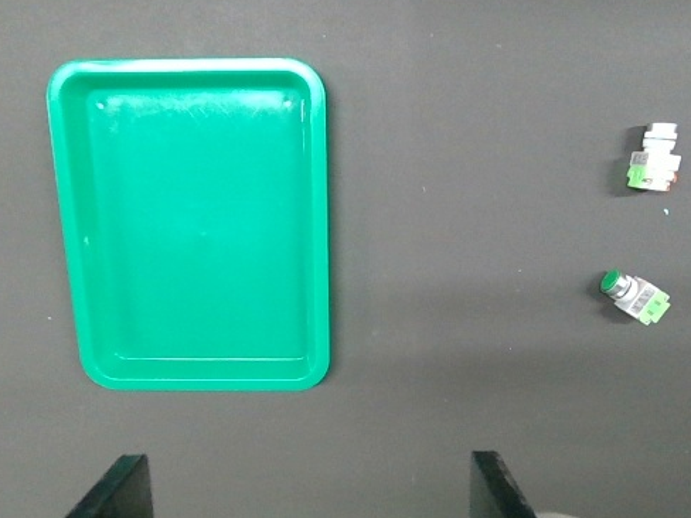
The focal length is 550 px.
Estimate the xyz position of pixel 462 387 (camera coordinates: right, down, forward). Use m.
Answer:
(0.129, 0.142, 0.601)

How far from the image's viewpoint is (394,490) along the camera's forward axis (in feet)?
2.064

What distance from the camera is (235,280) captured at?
581 millimetres

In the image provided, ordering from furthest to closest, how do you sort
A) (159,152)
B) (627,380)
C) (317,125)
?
1. (627,380)
2. (159,152)
3. (317,125)

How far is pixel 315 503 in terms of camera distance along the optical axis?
2.083 ft

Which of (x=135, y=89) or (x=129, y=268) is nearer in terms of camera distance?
(x=135, y=89)

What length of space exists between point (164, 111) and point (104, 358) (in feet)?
0.882

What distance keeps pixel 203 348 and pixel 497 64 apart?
16.57 inches

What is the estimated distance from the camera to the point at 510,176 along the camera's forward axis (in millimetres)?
555

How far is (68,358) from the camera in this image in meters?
0.604

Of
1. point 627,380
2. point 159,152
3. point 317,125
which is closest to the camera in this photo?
point 317,125

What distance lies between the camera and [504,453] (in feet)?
2.023

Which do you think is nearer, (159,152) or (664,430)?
(159,152)

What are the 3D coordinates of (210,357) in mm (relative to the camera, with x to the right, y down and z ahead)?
(-149, 108, 599)

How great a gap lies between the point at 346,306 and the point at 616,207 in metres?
0.296

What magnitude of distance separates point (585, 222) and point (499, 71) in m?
0.176

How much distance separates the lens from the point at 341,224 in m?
0.567

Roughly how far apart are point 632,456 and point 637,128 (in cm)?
36.5

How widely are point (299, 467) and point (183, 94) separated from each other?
16.75 inches

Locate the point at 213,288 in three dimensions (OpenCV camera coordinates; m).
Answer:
(-0.141, 0.031, 0.583)

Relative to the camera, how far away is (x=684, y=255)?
0.567 m

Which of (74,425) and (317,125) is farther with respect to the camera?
(74,425)

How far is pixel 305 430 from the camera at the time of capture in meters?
0.616
